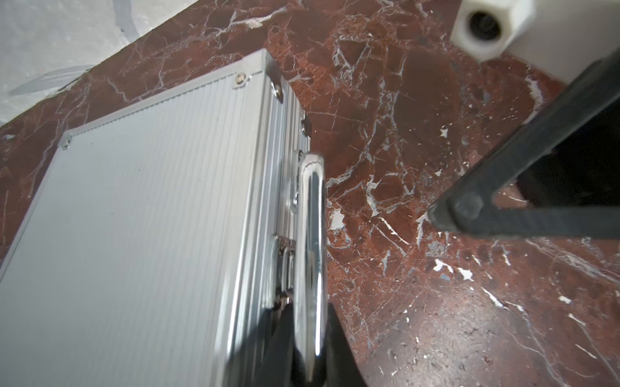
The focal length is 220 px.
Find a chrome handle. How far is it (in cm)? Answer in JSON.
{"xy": [313, 312], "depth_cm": 7.0}
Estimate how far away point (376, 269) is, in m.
0.20
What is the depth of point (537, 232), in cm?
8.4
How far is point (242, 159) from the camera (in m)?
0.10
